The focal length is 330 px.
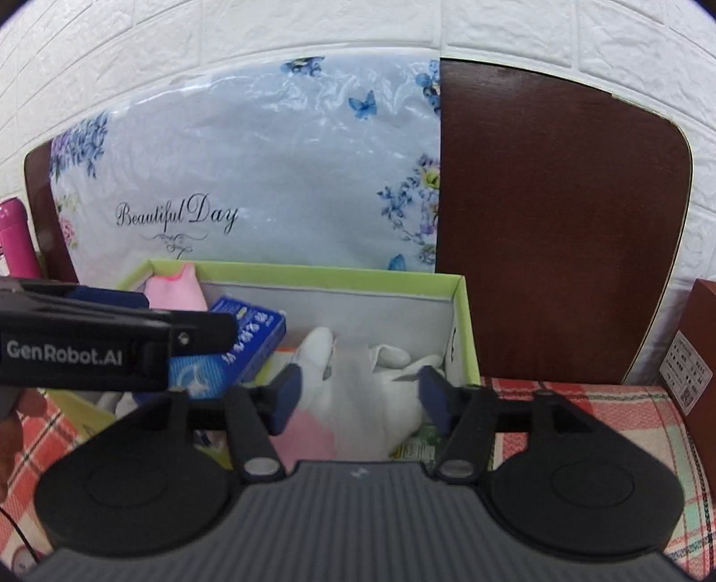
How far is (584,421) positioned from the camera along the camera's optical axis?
6.6cm

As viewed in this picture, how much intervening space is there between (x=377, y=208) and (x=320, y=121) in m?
0.07

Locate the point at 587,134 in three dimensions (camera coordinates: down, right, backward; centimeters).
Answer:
(-10.5, 15.2, -16.5)

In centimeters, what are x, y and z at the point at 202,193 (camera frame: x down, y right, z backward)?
(-8.3, -13.2, -24.9)

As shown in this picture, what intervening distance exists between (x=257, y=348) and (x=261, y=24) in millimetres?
251

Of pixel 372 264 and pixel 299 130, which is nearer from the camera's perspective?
pixel 299 130

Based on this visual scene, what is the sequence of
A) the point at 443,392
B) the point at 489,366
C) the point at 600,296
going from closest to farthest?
the point at 443,392, the point at 600,296, the point at 489,366

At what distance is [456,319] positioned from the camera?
0.21 m

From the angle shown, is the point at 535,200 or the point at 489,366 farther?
the point at 489,366

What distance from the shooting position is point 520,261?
0.717ft

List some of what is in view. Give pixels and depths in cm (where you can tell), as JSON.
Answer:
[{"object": "dark brown board", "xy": [559, 224], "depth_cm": 19.9}, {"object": "blue carton", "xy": [250, 335], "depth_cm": 22.0}, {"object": "gloves", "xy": [400, 407]}, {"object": "pink bottle", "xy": [13, 237]}]

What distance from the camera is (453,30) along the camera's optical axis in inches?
6.75

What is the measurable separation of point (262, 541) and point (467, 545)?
0.03 metres

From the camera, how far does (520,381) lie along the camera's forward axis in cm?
25.7

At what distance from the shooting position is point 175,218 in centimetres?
26.7

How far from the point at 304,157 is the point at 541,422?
8.37 inches

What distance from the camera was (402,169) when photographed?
0.21 m

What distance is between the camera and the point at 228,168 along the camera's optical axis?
0.23 metres
